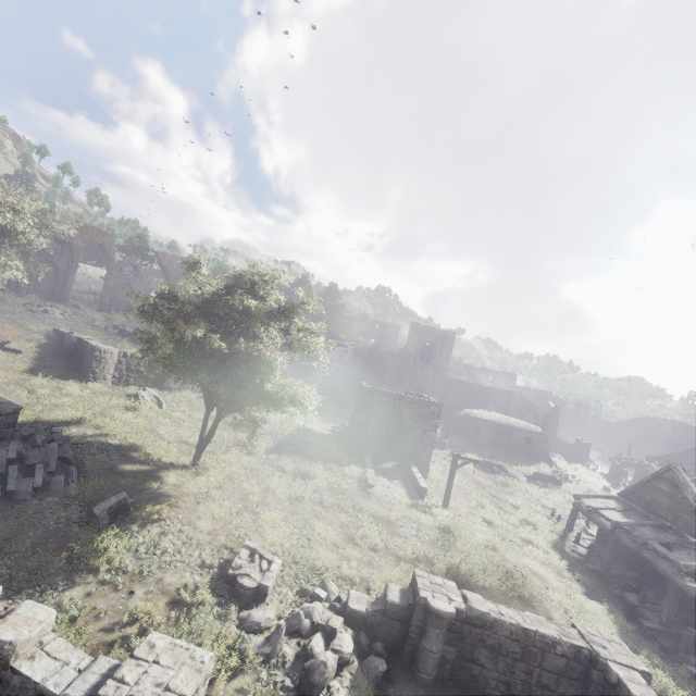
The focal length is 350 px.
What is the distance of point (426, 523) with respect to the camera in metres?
16.8

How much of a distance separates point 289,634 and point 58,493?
28.9 ft

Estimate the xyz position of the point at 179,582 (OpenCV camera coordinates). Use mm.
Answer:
(-4715, 6577, 9766)

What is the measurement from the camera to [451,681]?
31.0 feet

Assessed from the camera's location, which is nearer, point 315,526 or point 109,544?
point 109,544

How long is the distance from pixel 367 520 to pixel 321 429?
47.0 feet

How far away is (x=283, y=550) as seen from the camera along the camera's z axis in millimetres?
12578

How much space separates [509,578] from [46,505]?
17224 mm

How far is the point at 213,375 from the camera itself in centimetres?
1420

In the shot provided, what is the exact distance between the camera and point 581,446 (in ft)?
147

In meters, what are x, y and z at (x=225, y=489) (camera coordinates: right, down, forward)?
(-5.41, 6.27, 15.38)

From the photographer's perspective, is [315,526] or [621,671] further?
[315,526]

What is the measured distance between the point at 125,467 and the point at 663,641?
22632 mm

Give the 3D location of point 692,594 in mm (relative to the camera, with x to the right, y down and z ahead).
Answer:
(13461, 9633, 13609)

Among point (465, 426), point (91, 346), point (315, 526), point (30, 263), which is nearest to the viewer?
point (315, 526)

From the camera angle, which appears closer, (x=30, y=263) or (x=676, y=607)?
(x=676, y=607)

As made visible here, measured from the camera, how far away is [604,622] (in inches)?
533

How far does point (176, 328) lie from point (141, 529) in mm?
6676

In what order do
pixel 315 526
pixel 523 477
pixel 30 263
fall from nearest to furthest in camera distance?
pixel 315 526 < pixel 30 263 < pixel 523 477

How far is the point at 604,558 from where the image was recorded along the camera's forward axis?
18797mm

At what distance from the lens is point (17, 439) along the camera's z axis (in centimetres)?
1244

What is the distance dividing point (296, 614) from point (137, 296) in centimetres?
1279

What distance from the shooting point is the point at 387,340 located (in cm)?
6531
